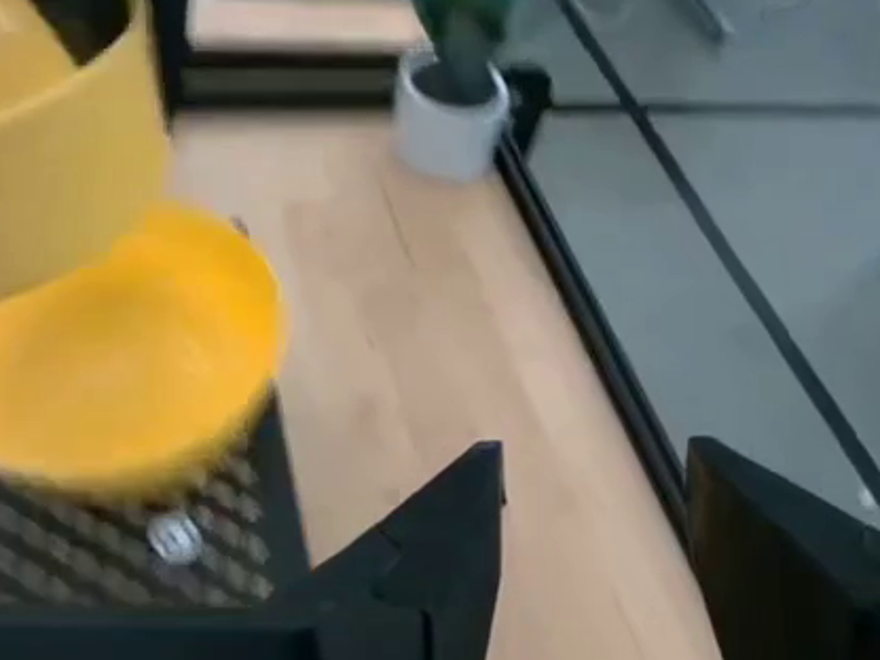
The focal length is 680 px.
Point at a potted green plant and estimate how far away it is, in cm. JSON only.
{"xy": [449, 83], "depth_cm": 59.8}
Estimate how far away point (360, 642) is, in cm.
4.2
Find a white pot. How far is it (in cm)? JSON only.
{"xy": [445, 134], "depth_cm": 59.4}
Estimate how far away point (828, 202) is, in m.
2.488
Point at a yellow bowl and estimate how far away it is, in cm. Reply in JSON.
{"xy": [134, 407], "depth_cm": 25.1}
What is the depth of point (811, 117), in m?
2.822
